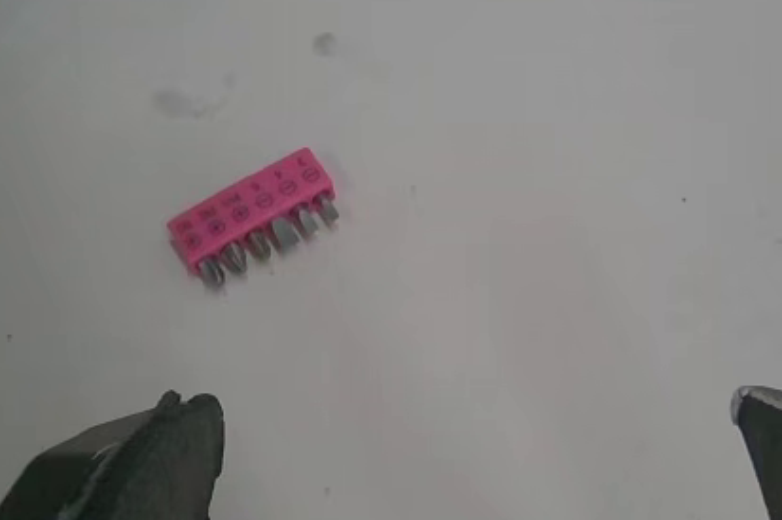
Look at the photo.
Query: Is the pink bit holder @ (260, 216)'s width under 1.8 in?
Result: yep
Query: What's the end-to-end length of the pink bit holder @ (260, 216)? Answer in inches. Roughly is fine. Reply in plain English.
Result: The estimate for the length of the pink bit holder @ (260, 216) is 2 in.
